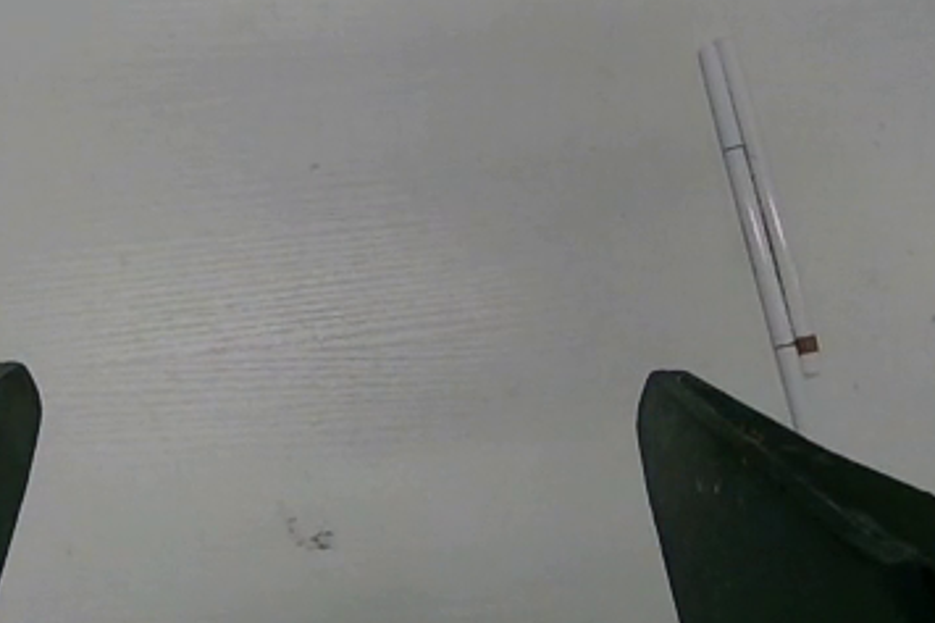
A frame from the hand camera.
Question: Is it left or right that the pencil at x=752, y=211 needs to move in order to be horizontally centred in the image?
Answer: Left

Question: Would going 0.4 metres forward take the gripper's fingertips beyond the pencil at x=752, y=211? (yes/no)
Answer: Yes

